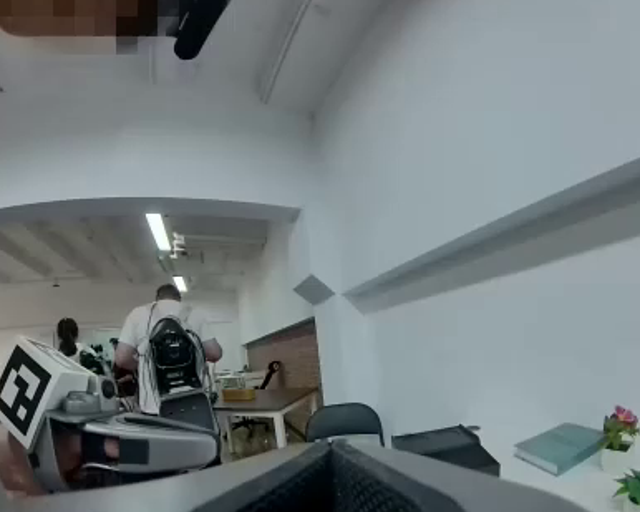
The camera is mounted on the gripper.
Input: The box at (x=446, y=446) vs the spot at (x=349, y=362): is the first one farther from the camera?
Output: no
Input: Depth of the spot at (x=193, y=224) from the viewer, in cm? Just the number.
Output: 339.6
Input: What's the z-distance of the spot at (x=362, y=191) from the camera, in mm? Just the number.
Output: 1442
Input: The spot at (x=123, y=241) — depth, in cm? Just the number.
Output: 383.3
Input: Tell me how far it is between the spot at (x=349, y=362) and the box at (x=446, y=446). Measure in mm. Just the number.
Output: 940
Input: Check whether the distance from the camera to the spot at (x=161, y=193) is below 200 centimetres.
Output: yes
